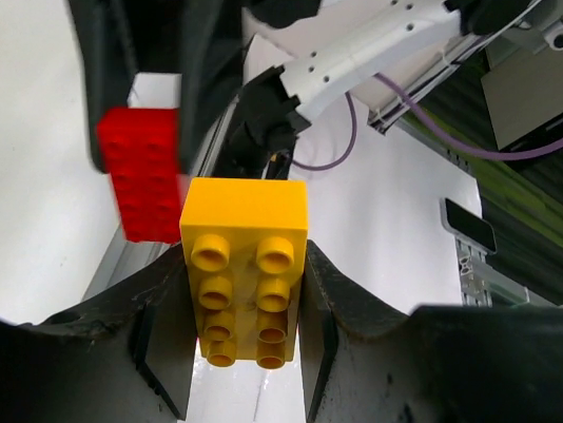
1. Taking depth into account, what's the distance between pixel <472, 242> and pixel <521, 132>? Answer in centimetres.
Straight line: 317.7 centimetres.
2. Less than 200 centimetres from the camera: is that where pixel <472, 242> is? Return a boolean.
True
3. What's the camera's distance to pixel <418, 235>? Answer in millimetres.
It's about 757 millimetres away.
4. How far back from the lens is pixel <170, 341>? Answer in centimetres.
9.3 centimetres from the camera.
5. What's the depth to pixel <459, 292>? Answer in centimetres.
About 74.6 centimetres.
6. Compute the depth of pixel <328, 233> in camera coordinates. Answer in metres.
It's about 0.635 metres away.
